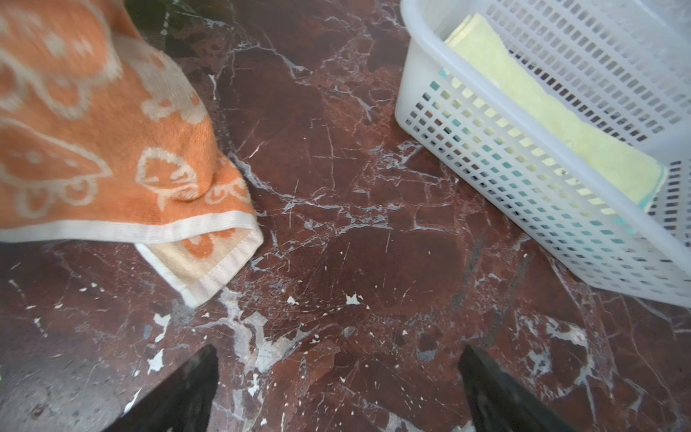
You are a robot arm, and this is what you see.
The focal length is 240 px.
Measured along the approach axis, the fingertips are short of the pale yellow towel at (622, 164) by 18.3cm.
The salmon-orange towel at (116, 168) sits 18.6cm from the gripper's fingertips.
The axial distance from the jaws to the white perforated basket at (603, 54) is 26.7cm.
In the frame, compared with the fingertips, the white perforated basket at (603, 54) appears higher.
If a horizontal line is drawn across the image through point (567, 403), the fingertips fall above it.
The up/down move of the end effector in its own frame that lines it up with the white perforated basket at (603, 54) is 11.8cm up.
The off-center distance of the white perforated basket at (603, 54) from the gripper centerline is 31.4cm to the right.
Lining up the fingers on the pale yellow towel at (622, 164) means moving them 29.9cm to the right and 2.0cm up.
